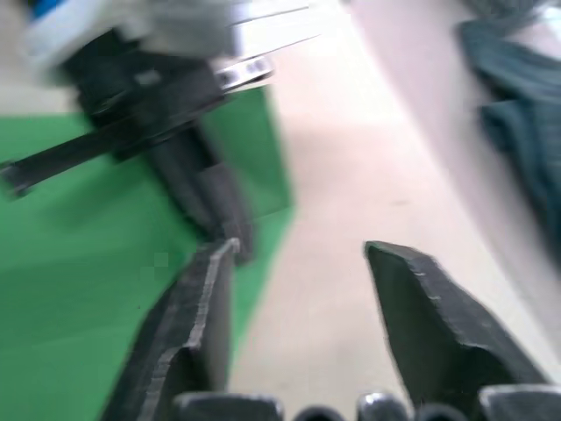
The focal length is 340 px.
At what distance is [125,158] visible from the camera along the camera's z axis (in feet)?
0.480

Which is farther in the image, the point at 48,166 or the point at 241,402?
the point at 48,166

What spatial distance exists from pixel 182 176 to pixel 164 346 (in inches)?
3.80

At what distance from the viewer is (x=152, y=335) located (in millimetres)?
60

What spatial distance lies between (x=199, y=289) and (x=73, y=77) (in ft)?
0.354

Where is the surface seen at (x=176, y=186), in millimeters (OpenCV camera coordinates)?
(-44, -9, 144)

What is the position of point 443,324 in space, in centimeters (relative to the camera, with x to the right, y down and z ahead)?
(3.0, 2.1, 6.2)

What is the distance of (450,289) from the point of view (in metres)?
0.068

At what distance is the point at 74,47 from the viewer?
11.9 cm

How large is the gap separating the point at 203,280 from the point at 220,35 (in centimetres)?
8.8

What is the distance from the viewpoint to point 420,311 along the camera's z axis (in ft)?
0.228

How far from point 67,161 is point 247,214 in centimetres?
7.7

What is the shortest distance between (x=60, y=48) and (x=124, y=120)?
0.031m

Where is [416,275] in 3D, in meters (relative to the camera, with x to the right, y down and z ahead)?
(0.029, 0.014, 0.072)

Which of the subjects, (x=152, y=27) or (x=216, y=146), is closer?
(x=152, y=27)

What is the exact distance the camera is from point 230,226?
0.510 ft

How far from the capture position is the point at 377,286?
96 mm

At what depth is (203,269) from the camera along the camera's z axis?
74mm

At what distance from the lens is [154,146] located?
141mm

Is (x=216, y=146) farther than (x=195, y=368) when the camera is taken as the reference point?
Yes

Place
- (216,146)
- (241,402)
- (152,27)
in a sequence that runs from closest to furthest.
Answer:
(241,402) → (152,27) → (216,146)

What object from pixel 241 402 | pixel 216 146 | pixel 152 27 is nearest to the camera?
pixel 241 402
